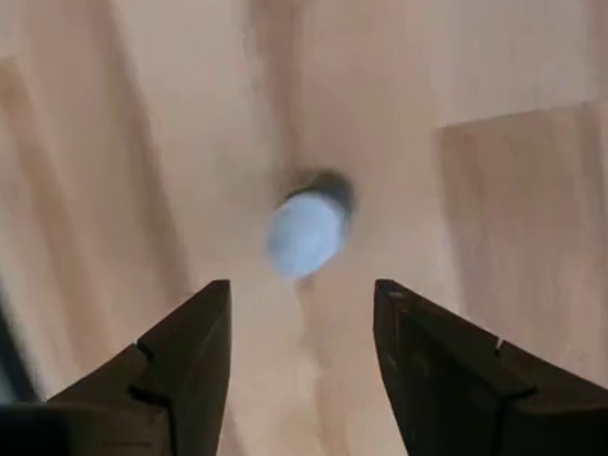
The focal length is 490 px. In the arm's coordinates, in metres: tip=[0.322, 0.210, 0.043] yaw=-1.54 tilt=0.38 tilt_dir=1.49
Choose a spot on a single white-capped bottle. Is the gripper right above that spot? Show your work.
Single white-capped bottle: pixel (307, 228)
Spot straight below the gripper: (322, 272)
Error right in the image ≈ -0.004 m
Error up in the image ≈ 0.012 m
Image right, in the arm's axes = (cos(yaw), sin(yaw)) = (cos(-1.54), sin(-1.54)) = (0.031, -1.000)
Image up, in the arm's axes = (-sin(yaw), cos(yaw)) = (1.000, 0.031)
Move = error right × image right + error up × image up = -0.004 × (0.031, -1.000) + 0.012 × (1.000, 0.031) = (0.012, 0.004) m
Goal = tip + move = (0.322, 0.210) + (0.012, 0.004) = (0.334, 0.214) m
Distance to move = √(0.012² + 0.004²) = 0.013 m
Lined up (within 0.02 m)? 0.013 < 0.02, so yes
